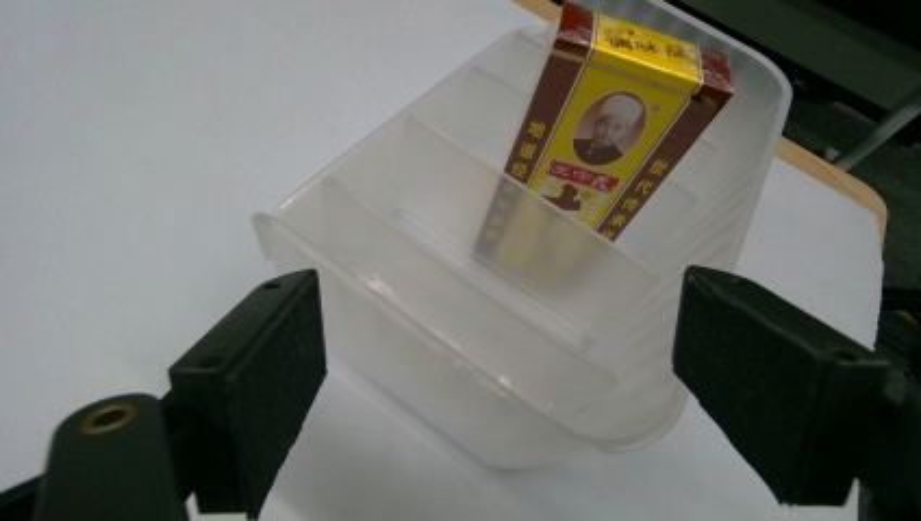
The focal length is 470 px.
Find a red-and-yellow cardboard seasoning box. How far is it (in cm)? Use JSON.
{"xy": [635, 87], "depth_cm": 15.3}
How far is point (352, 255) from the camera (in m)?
0.210
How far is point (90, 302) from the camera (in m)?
0.197
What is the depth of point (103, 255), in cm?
20.9
